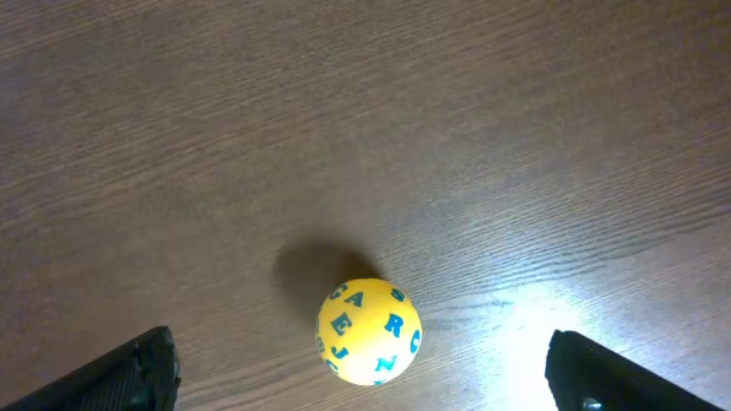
point-to-point distance the spot at pixel (160,125)–the yellow ball at pixel (368,331): 18.5 cm.
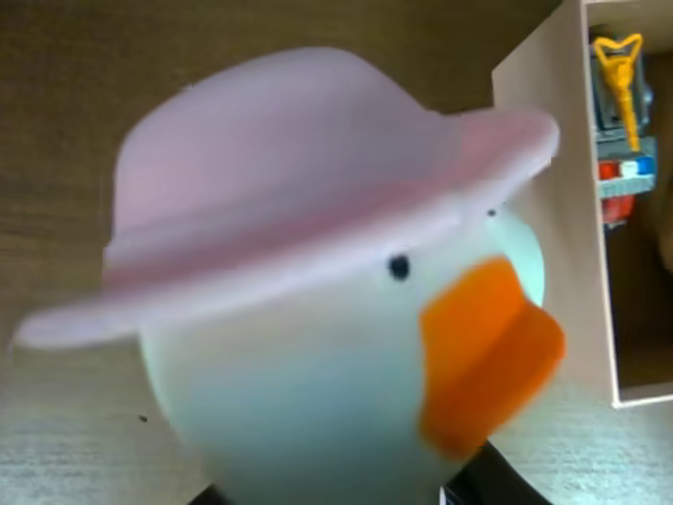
point-to-point distance the spot at pixel (429,415)–the container at pixel (579,211): 17.3 cm.
